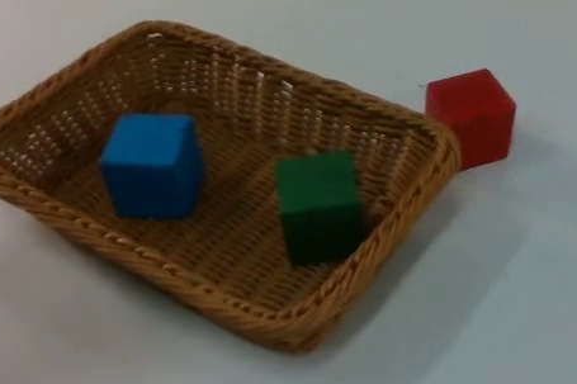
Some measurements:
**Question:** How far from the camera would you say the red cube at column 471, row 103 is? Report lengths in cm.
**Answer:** The camera sees the red cube at column 471, row 103 at a depth of 54.5cm.

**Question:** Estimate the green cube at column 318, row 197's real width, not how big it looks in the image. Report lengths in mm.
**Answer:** The physical width of the green cube at column 318, row 197 comes out to 49mm.

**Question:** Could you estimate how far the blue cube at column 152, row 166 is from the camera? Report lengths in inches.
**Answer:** The camera sees the blue cube at column 152, row 166 at a depth of 19.7in.

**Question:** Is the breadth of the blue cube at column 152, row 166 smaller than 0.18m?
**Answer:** Yes

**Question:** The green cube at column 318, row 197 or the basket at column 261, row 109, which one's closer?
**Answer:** Comparing how far the basket at column 261, row 109 and the green cube at column 318, row 197 are from the camera, the nearer is the green cube.

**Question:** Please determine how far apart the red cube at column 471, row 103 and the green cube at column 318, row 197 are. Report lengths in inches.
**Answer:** A straight line from the red cube at column 471, row 103 to the green cube at column 318, row 197 would be 5.8in long.

